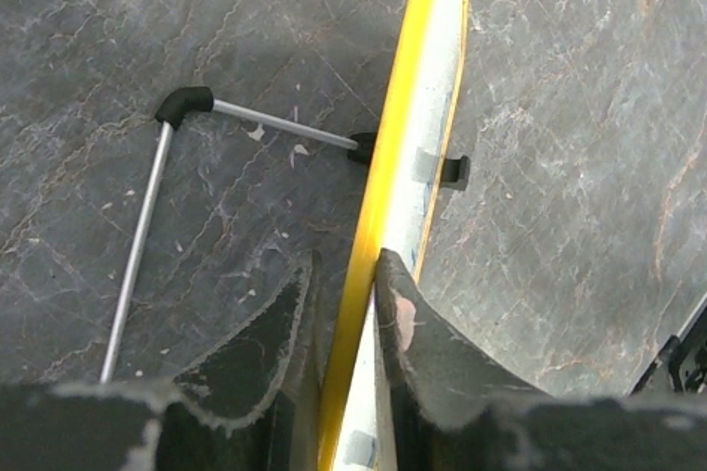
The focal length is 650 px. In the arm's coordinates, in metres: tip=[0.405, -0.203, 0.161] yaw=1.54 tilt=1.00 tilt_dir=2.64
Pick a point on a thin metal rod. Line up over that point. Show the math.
Thin metal rod: at (167, 131)
Going straight down, the gripper lands at: (144, 219)
Error right in the picture ≈ 0.010 m
Error up in the picture ≈ 0.036 m
Picture right, in the arm's axes = (cos(yaw), sin(yaw)) = (cos(1.54), sin(1.54)) = (0.031, 1.000)
Picture up, in the arm's axes = (-sin(yaw), cos(yaw)) = (-1.000, 0.031)
Move = error right × picture right + error up × picture up = 0.010 × (0.031, 1.000) + 0.036 × (-1.000, 0.031) = (-0.036, 0.011) m
New position = tip + move = (0.405, -0.203) + (-0.036, 0.011) = (0.369, -0.192) m
Distance to move = √((-0.036)² + 0.011²) = 0.038 m
Already lined up (within 0.02 m)? 0.038 ≥ 0.02, so no
